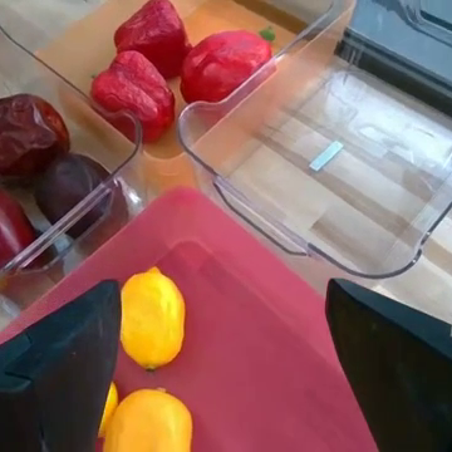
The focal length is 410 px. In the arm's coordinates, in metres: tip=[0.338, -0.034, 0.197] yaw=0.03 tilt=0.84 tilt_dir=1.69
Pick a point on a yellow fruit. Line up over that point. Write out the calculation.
Yellow fruit: pixel (151, 422)
Spot straight below the gripper: (240, 386)
Gap right in the image ≈ -0.055 m
Gap up in the image ≈ -0.025 m
Image right, in the arm's axes = (cos(yaw), sin(yaw)) = (cos(0.03), sin(0.03)) = (1.000, 0.030)
Image up, in the arm's axes = (-sin(yaw), cos(yaw)) = (-0.030, 1.000)
Move = gap right · image right + gap up · image up = -0.055 · (1.000, 0.030) + (-0.025) · (-0.030, 1.000) = (-0.054, -0.027) m
Target = tip + move = (0.338, -0.034) + (-0.054, -0.027) = (0.284, -0.061) m
Length of the move = √((-0.054)² + (-0.027)²) = 0.060 m
Lined up before the move (within 0.02 m)? 0.060 ≥ 0.02, so no
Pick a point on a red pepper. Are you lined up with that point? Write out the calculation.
Red pepper: pixel (128, 88)
Spot straight below the gripper: (240, 386)
Gap right in the image ≈ -0.083 m
Gap up in the image ≈ 0.234 m
Image right, in the arm's axes = (cos(yaw), sin(yaw)) = (cos(0.03), sin(0.03)) = (1.000, 0.030)
Image up, in the arm's axes = (-sin(yaw), cos(yaw)) = (-0.030, 1.000)
Move = gap right · image right + gap up · image up = -0.083 · (1.000, 0.030) + 0.234 · (-0.030, 1.000) = (-0.090, 0.232) m
Target = tip + move = (0.338, -0.034) + (-0.090, 0.232) = (0.248, 0.198) m
Length of the move = √((-0.090)² + 0.232²) = 0.249 m
Lined up (within 0.02 m)? 0.249 ≥ 0.02, so no
